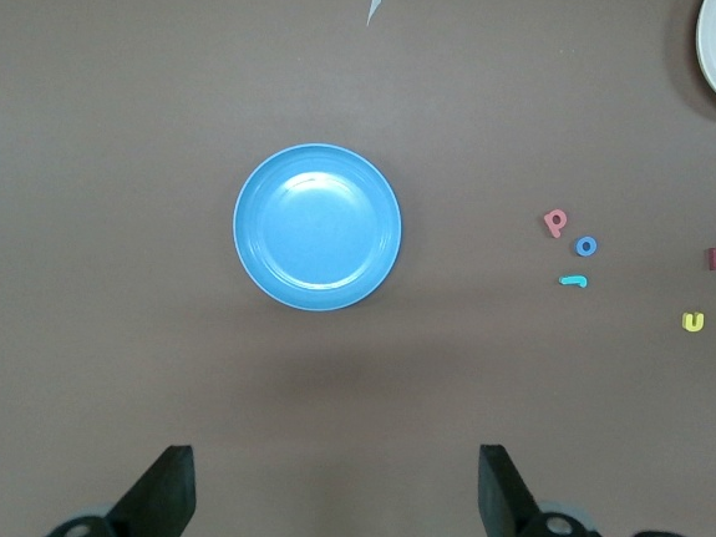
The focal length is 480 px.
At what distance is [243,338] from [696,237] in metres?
0.59

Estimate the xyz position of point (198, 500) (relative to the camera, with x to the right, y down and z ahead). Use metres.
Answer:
(-0.216, 0.314, 0.652)

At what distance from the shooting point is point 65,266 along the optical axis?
60.2cm

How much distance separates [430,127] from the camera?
0.57m

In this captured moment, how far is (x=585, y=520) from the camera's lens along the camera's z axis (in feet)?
2.15

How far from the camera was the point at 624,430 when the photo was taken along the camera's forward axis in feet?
2.09

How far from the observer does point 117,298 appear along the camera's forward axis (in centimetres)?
60.8

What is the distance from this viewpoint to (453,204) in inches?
23.20

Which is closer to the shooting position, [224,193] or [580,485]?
[224,193]

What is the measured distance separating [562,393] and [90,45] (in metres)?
0.72

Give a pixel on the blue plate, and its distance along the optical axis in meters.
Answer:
[318,228], 0.590 meters

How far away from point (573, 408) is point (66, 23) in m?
0.78

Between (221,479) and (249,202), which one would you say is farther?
(221,479)

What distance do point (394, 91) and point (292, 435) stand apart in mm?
453

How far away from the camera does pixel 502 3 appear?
551mm

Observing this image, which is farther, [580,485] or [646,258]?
[580,485]

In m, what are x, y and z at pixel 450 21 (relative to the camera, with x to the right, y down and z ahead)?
(0.107, -0.285, 0.555)

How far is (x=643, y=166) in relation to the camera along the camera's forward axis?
581 millimetres
